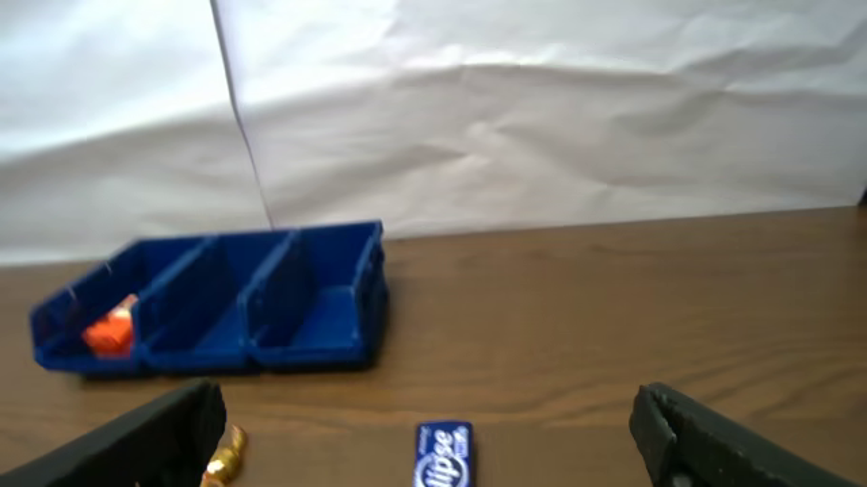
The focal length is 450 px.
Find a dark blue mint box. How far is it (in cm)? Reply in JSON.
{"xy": [443, 437], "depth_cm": 29.1}
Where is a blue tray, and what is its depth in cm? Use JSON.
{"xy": [263, 299], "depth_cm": 39.4}
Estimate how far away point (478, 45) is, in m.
0.521
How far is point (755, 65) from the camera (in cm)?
50.9
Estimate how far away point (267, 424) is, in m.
0.348
